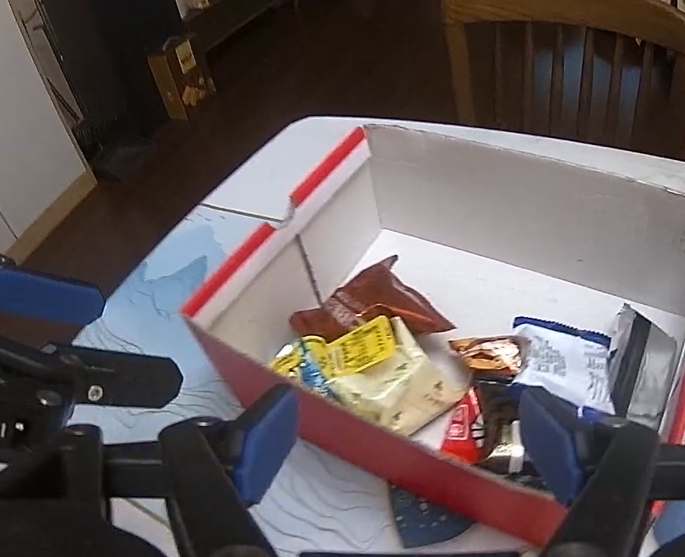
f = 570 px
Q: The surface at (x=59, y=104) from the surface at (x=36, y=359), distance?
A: 240.7 centimetres
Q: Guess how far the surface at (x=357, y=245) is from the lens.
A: 47.7 centimetres
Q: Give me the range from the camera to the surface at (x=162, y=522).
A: 35.5 centimetres
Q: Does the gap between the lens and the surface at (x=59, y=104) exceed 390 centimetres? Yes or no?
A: No
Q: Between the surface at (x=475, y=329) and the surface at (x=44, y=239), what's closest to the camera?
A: The surface at (x=475, y=329)
